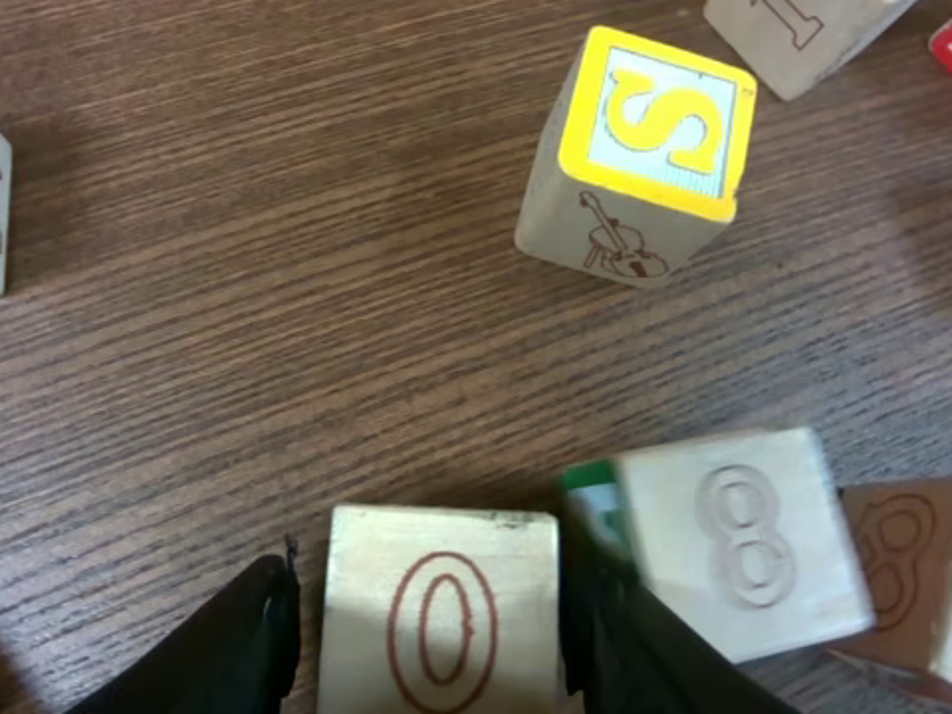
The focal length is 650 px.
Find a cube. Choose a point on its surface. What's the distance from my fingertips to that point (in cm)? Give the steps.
Where the fingertips would meet: at (434, 587), depth ≈ 9.5 cm
Cube: at (443, 576), depth ≈ 8.7 cm
Forward = object depth - fingertip depth = 8.7 - 9.5 = -0.8 cm
Right of the fingertips ≈ 0.1 cm
Down from the fingertips ≈ -0.5 cm
Distance = √(forward² + right² + down²) = √((-0.8)² + 0.1² + (-0.5)²) = 0.9 cm
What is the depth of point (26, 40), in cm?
13.1
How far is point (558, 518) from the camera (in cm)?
11.8
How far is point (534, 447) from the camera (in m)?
0.122
